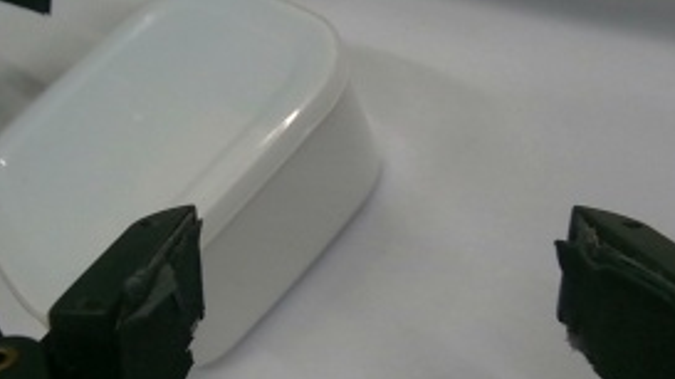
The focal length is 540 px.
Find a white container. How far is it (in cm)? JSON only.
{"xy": [203, 115], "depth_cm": 16.8}
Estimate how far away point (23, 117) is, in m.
0.201
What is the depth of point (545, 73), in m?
0.214
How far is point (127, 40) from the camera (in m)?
0.206
